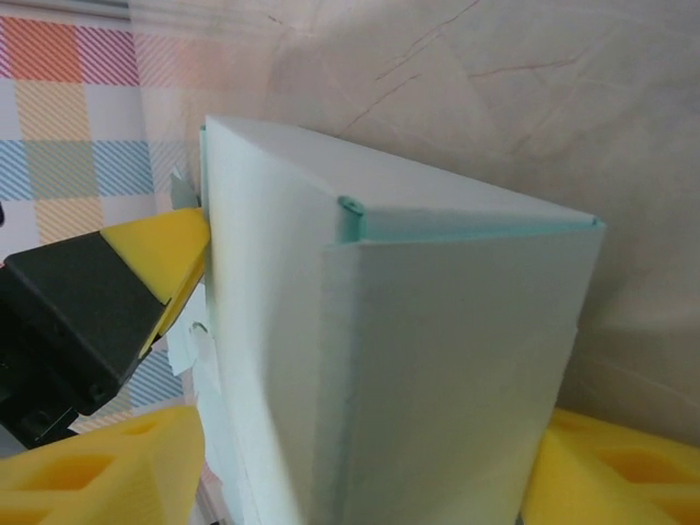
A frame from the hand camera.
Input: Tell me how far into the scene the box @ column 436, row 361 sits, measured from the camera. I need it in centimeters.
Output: 5.9 cm
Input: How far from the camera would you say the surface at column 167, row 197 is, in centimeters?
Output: 53.6 cm
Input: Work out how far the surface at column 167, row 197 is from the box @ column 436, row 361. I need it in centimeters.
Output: 54.0 cm
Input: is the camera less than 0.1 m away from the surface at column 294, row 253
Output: yes
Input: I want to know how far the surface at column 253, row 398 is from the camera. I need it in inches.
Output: 4.4 in
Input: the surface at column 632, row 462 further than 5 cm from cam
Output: yes
